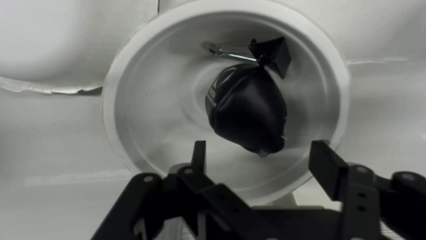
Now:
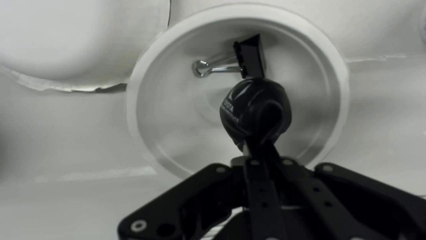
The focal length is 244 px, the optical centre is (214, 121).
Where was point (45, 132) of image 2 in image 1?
[25, 136]
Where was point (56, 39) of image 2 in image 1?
[28, 36]
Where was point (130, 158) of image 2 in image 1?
[118, 164]
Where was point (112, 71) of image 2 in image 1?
[95, 71]
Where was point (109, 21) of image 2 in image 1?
[88, 16]
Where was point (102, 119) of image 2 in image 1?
[86, 123]
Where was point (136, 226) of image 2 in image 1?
on the gripper
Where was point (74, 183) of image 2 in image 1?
[58, 190]
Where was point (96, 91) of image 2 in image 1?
[79, 93]
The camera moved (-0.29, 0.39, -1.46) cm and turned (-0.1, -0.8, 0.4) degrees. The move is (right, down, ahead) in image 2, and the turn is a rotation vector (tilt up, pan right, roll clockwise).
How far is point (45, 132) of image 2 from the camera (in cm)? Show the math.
In image 1: (25, 136)
Lens distortion: small
Corrected for the turn = (25, 136) rotated by (0.1, 0.8, -0.4) degrees = (31, 137)
Shift in x = 31 - 45 = -14 px
Pixels from centre = 31 - 214 = -183 px
Depth = (focal length * move right - pixels from centre * move ahead) / shift = (244 * (-0.29) - (-183) * (-1.46)) / (-14) = (-70.76 - 267.18) / (-14) = -337.94 / (-14) = 24.1 cm
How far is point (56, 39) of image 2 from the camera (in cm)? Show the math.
In image 1: (28, 36)
Lens distortion: small
Corrected for the turn = (28, 36) rotated by (0.1, 0.8, -0.4) degrees = (33, 38)
Shift in x = 33 - 56 = -23 px
Pixels from centre = 33 - 214 = -181 px
Depth = (focal length * move right - pixels from centre * move ahead) / shift = (244 * (-0.29) - (-181) * (-1.46)) / (-23) = (-70.76 - 264.26) / (-23) = -335.02 / (-23) = 14.6 cm
